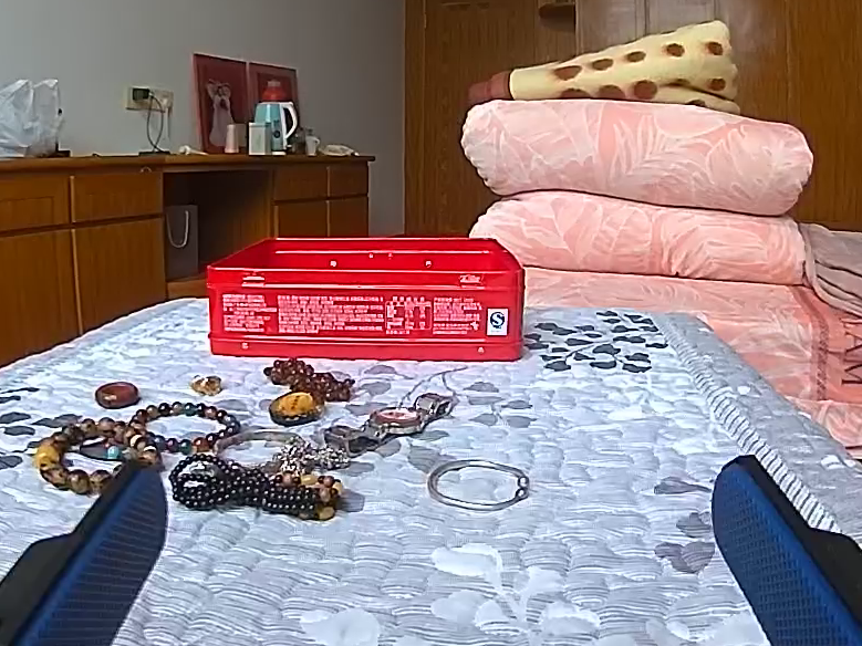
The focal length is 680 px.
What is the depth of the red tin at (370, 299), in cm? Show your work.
Physical span ≈ 23.9 cm
Opposite edges: (208, 299), (522, 299)
Span in pixels = 522 − 208 = 314 px
Depth = focal length × physical span / span in pixels = 680 × 23.9 / 314 = 51.8 cm
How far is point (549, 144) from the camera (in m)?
1.202
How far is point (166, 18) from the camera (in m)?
2.562
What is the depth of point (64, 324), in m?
1.722
